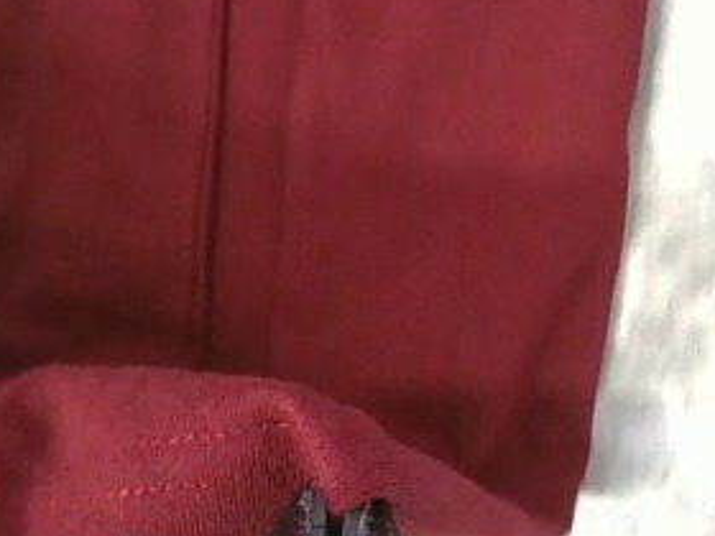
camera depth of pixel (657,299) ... 26.0 cm
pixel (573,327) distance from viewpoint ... 26.3 cm
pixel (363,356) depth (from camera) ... 27.7 cm
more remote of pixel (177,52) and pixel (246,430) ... pixel (177,52)
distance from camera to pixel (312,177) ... 27.5 cm
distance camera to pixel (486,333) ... 26.6 cm
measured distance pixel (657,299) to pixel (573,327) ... 2.3 cm
